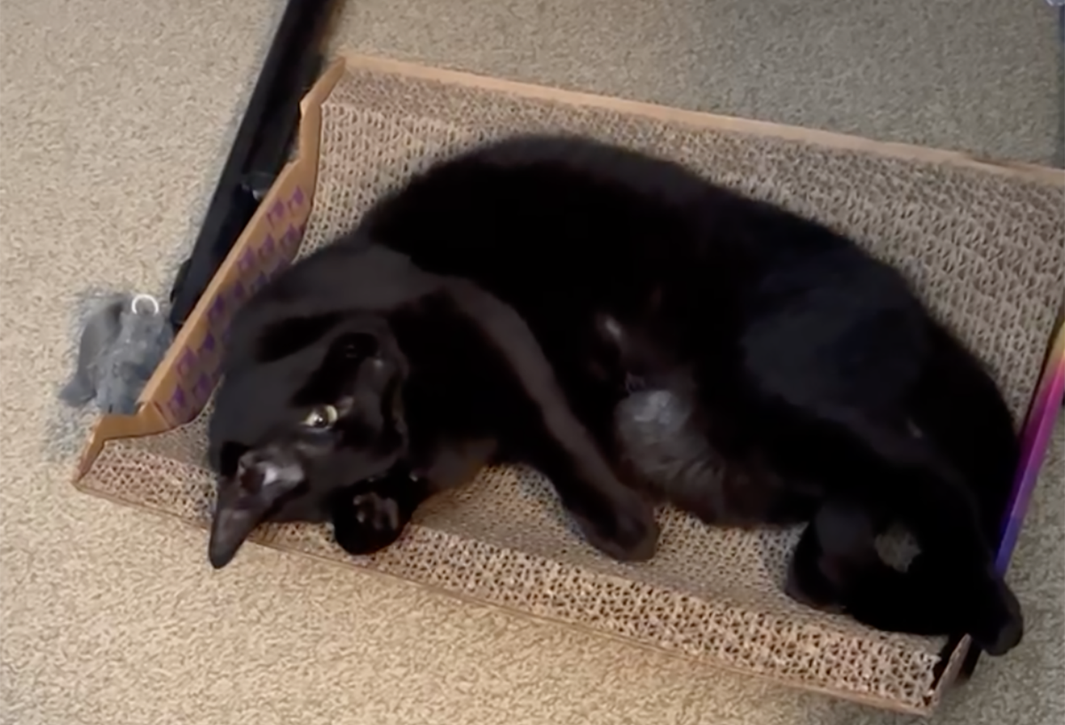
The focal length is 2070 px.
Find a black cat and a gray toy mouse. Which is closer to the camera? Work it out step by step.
Black cat: at (740, 366), depth ≈ 99.4 cm
Gray toy mouse: at (118, 353), depth ≈ 117.9 cm
Comparison: 99.4 < 117.9
Answer: black cat
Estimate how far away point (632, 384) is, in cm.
105.2
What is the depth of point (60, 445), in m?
1.183
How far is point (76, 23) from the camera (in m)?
1.400
